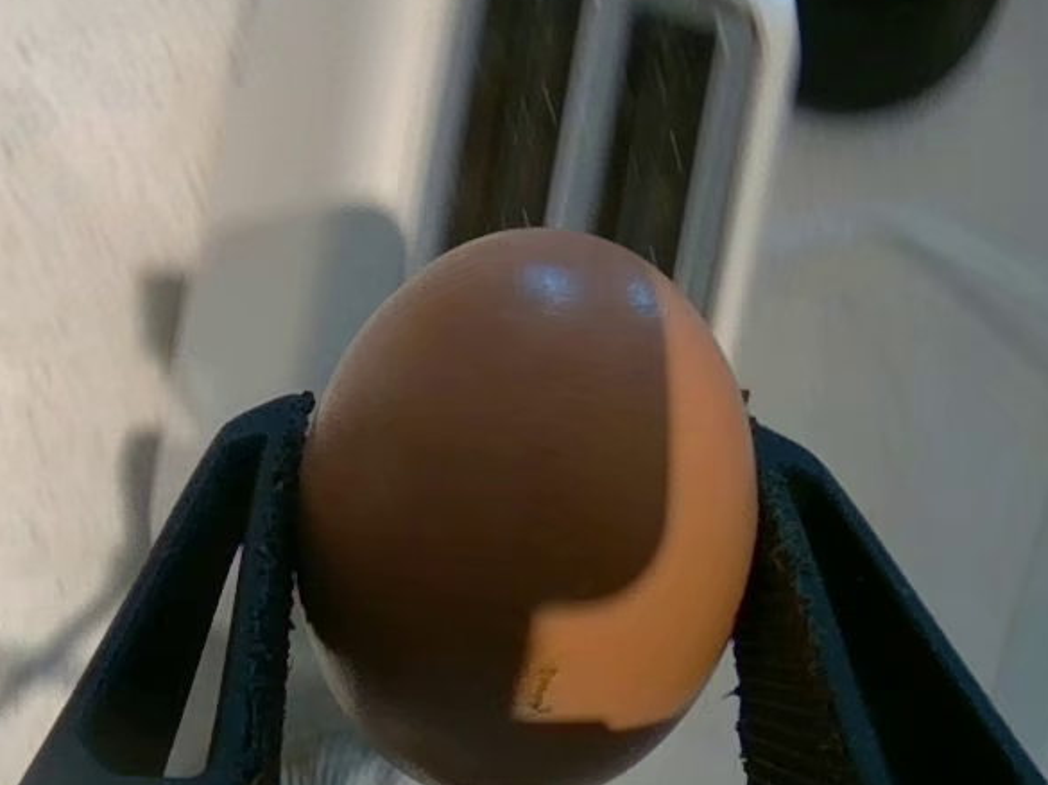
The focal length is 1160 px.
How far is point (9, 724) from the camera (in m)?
0.411
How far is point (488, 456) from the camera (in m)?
0.098
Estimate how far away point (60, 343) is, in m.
0.399
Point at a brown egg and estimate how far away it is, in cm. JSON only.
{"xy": [529, 456], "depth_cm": 9.8}
